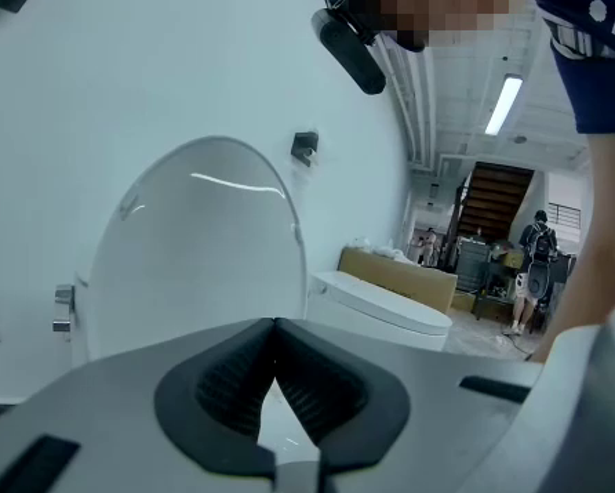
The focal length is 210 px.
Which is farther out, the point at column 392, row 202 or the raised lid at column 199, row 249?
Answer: the point at column 392, row 202
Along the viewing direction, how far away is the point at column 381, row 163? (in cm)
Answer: 216.8 cm
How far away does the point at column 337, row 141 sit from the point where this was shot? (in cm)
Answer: 123.9 cm
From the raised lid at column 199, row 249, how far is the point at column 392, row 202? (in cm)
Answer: 320.6 cm
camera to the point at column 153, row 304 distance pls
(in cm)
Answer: 21.4 cm
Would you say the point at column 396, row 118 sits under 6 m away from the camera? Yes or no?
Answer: yes
